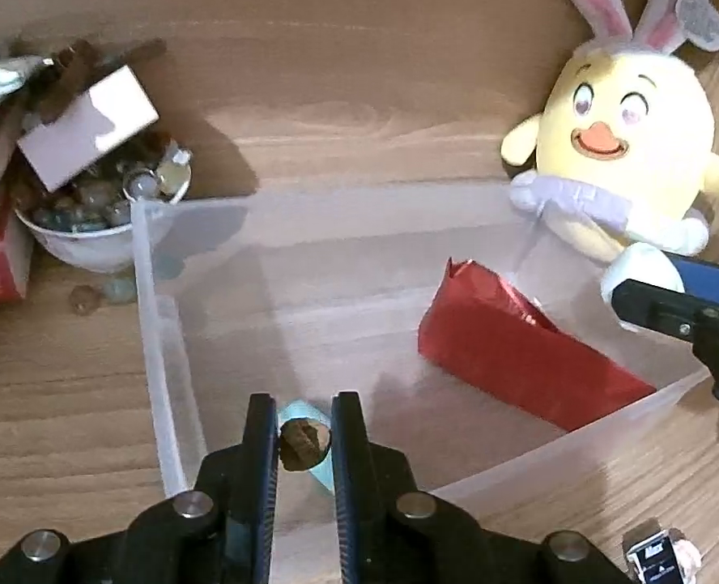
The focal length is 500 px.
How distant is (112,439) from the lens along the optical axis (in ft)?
0.67

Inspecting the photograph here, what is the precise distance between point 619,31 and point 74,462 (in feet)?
1.55

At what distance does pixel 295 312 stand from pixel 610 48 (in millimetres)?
310

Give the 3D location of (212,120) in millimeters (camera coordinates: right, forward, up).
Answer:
(-100, 319, 119)

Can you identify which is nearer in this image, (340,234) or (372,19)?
(340,234)

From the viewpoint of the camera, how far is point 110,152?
253 millimetres

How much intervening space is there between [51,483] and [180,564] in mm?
167

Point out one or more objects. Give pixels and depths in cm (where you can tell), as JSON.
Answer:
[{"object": "clear plastic bin", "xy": [155, 328]}, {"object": "red foil packet", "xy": [518, 348], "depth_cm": 24.1}]

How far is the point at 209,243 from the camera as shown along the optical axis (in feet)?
0.77

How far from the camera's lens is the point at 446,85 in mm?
370

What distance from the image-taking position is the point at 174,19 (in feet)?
0.85

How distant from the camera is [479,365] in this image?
25.9cm

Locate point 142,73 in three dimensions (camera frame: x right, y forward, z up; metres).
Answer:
(-0.136, 0.275, 0.141)

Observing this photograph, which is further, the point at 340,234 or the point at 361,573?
the point at 340,234

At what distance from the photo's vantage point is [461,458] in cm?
23.7

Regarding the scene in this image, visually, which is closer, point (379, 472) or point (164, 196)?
point (379, 472)

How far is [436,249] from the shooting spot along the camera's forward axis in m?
0.31

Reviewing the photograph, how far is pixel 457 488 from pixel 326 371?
0.13 m
